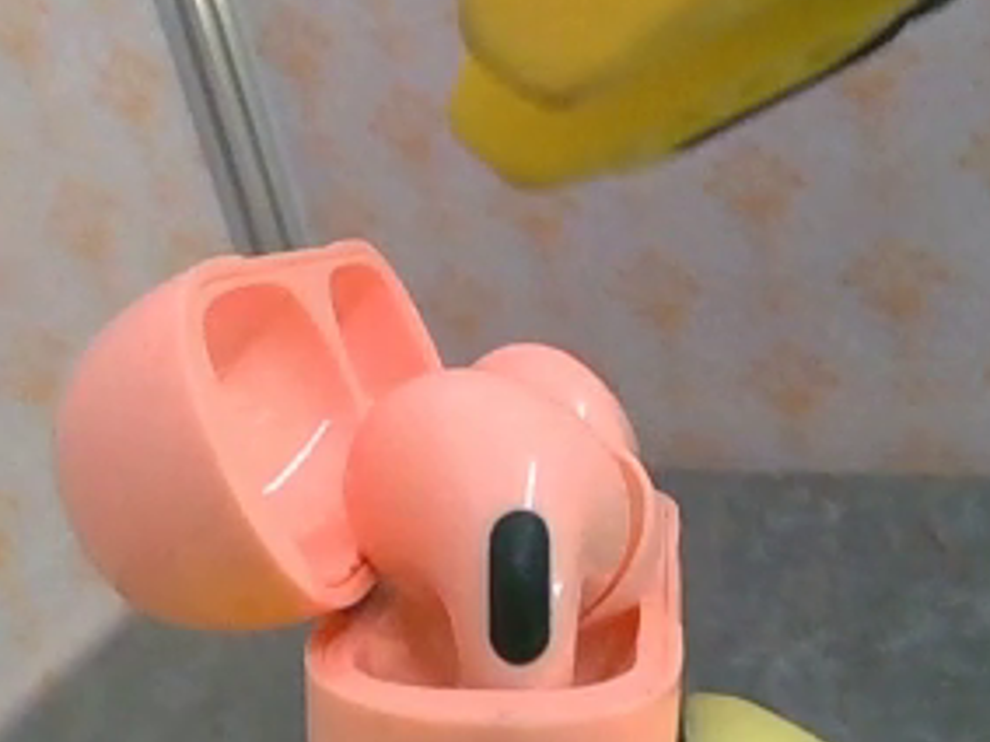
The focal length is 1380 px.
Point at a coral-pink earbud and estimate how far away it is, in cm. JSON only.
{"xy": [498, 488], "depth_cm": 7.7}
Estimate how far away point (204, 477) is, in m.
0.070
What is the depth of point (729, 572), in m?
0.703
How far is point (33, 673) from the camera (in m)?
0.771
